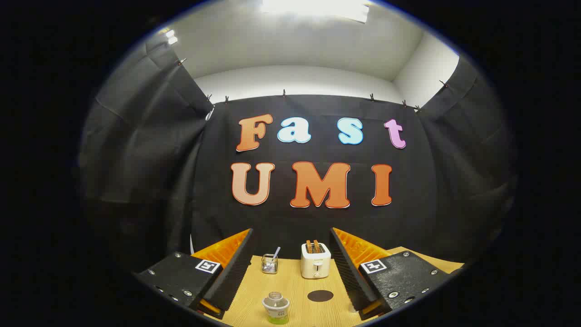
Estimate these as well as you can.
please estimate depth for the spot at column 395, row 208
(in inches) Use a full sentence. Seen from the camera, the spot at column 395, row 208 lies at a depth of 30.6 inches.
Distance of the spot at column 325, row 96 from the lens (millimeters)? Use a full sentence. In this image, the depth of the spot at column 325, row 96 is roughly 1140 millimeters.
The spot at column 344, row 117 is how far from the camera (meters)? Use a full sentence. The spot at column 344, row 117 lies at roughly 1.014 meters from the camera.
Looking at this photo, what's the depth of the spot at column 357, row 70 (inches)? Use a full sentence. The range from the camera to the spot at column 357, row 70 is 76.6 inches.
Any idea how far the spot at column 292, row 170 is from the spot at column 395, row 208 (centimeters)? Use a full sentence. As the crow flies, the spot at column 292, row 170 to the spot at column 395, row 208 is 73.9 centimeters.
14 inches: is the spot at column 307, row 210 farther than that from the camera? yes
